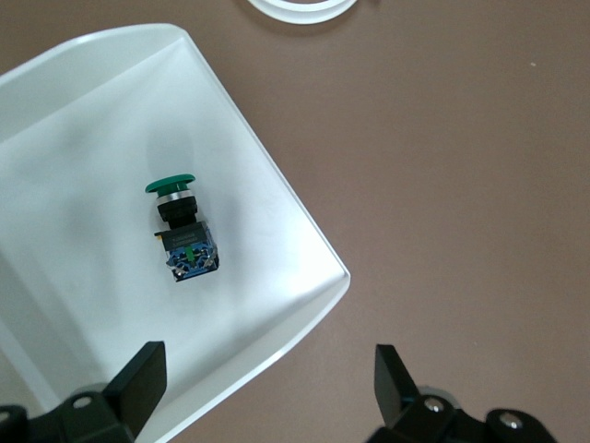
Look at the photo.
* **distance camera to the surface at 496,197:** 0.40 m
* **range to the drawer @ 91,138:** 0.32 m
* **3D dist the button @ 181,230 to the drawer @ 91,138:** 0.13 m
